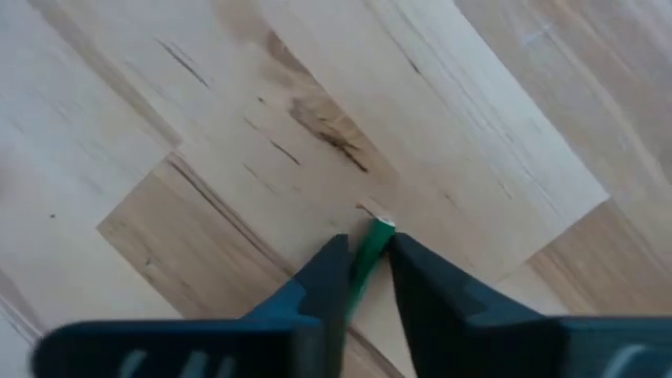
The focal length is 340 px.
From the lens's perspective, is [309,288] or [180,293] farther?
[180,293]

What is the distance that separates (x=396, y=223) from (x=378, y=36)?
52 mm

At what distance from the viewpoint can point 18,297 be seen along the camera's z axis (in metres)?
0.11

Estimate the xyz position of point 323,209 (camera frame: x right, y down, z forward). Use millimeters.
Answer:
(-5, 6, 100)

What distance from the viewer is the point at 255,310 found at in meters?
0.06

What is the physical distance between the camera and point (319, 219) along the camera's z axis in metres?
0.10

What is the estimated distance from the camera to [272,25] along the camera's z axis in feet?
0.30

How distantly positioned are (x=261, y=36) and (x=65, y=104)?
62mm

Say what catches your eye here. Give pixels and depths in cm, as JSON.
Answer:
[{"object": "green pencil", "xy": [370, 250], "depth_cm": 9.9}]

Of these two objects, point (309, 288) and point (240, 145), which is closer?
point (309, 288)

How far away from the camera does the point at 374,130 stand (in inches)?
3.77

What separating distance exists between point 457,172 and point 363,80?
37 millimetres

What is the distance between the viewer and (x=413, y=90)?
0.306ft

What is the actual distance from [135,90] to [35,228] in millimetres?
56

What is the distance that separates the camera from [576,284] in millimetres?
100

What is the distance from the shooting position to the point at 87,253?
0.11 meters

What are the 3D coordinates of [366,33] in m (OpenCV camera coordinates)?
(0.007, -0.042, 0.091)
